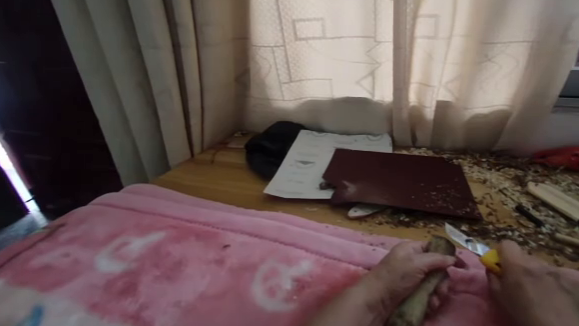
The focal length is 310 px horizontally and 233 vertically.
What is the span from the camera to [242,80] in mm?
783

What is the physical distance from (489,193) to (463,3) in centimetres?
46.5

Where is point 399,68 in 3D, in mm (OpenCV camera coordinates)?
(210, -236, 549)

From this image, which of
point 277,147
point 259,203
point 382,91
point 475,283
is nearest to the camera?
point 475,283

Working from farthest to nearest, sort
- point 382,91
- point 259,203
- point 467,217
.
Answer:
point 382,91 > point 259,203 > point 467,217

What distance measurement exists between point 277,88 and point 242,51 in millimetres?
153

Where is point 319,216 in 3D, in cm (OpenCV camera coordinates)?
(5.2, 10.7, 55.8)

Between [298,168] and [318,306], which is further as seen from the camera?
[298,168]

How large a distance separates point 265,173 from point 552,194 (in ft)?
1.671

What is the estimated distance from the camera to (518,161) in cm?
61.1

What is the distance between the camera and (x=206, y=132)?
795 mm

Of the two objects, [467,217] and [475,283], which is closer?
[475,283]

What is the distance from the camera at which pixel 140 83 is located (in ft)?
2.273

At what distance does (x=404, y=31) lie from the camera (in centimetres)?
48.6

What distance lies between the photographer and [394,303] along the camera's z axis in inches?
13.94

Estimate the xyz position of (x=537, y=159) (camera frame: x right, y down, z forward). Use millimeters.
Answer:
(508, -2, 606)

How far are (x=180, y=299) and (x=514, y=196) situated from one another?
526 mm

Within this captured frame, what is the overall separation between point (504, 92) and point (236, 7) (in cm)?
61.9

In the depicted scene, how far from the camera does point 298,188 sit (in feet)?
2.032

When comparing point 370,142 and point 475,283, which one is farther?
point 370,142

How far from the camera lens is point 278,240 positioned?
0.489 meters

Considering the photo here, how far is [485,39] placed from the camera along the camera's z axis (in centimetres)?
46.7

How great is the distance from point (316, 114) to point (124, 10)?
1.629 feet
